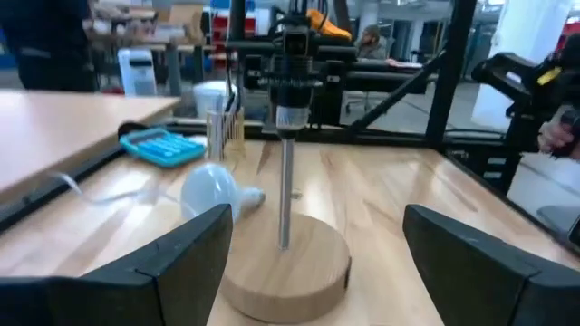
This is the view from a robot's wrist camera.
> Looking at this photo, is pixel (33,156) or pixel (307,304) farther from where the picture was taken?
pixel (33,156)
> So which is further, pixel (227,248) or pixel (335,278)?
pixel (335,278)
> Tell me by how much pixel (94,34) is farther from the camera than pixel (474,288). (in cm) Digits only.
219.4
